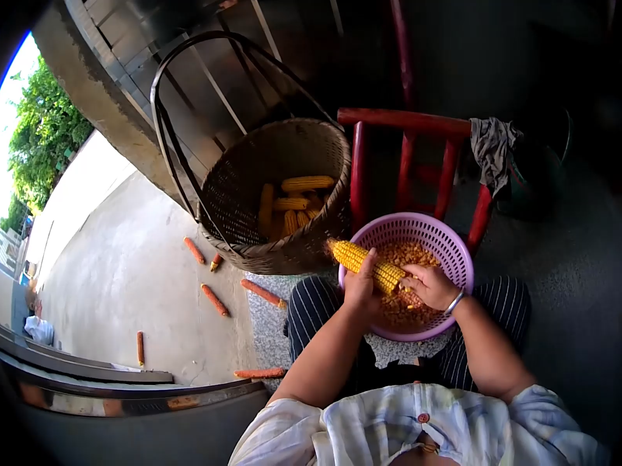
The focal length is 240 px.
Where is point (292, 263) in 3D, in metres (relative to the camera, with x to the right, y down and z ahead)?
(-0.046, 0.075, 0.597)

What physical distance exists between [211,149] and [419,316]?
0.869 metres

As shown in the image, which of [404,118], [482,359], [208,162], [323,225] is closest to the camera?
[482,359]

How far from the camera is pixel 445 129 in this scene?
0.375 metres

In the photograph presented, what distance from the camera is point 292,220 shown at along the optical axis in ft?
2.992

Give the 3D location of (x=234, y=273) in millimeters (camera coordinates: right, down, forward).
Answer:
(-346, 179, 1033)

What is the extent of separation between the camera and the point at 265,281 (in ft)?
3.112

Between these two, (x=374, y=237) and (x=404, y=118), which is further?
(x=374, y=237)

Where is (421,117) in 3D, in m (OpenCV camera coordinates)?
(0.207, -0.224, 0.386)

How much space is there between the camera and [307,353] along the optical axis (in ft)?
1.123

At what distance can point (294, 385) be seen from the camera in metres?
0.297

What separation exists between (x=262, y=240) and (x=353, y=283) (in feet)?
2.111

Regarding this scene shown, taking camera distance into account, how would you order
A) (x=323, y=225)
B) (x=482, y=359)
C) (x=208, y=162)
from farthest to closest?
(x=208, y=162), (x=323, y=225), (x=482, y=359)

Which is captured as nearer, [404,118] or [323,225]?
[404,118]

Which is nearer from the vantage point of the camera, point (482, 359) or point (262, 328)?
point (482, 359)

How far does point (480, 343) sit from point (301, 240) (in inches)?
16.48

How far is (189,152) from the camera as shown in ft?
2.531

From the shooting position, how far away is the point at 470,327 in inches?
11.42

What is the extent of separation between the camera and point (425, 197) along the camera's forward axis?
49.6 cm

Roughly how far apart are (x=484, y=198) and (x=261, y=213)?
786 mm

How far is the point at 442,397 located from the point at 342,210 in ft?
1.496

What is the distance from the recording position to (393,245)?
1.932 feet

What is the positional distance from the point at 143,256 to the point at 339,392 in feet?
4.760
